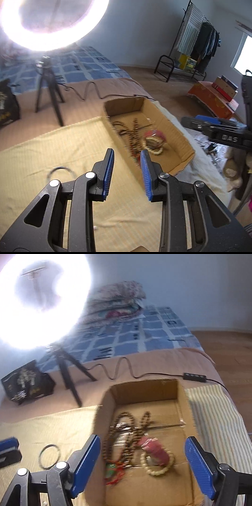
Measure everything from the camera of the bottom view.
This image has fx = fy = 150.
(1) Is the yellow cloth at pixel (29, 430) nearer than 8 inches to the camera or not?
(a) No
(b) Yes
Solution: a
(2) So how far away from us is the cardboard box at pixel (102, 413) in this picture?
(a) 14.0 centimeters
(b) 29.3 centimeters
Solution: b
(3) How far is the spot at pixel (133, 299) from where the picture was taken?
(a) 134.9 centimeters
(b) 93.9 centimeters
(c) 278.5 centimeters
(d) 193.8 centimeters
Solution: b
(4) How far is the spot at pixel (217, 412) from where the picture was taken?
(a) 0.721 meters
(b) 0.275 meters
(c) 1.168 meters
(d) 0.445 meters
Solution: b
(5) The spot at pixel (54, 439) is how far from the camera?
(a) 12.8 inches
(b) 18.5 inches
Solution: a
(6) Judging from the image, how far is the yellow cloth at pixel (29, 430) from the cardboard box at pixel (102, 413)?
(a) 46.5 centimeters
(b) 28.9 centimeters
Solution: b
